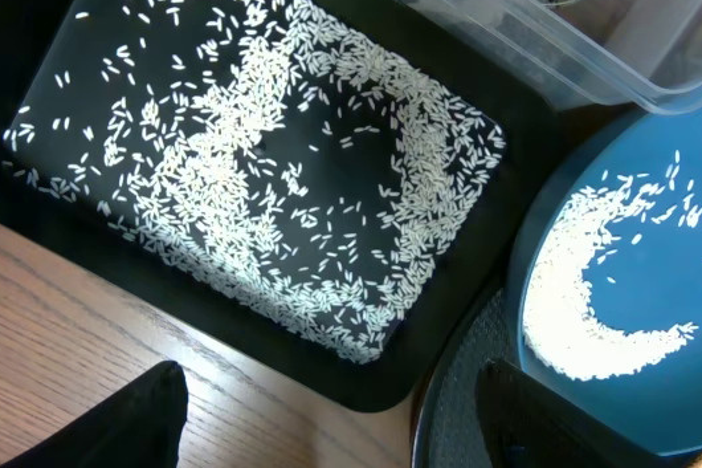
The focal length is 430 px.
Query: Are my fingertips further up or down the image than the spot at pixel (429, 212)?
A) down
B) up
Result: A) down
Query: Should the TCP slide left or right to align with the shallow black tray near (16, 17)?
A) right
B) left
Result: B) left
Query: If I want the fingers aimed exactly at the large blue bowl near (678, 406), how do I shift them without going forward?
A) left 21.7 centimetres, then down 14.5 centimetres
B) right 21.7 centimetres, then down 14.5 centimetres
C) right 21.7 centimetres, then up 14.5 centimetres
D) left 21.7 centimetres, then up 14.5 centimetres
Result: B) right 21.7 centimetres, then down 14.5 centimetres
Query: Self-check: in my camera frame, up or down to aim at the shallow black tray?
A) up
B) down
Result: A) up
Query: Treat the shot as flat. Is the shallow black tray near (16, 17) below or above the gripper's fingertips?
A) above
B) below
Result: A) above
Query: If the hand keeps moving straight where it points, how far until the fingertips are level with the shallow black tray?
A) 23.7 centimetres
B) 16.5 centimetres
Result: B) 16.5 centimetres
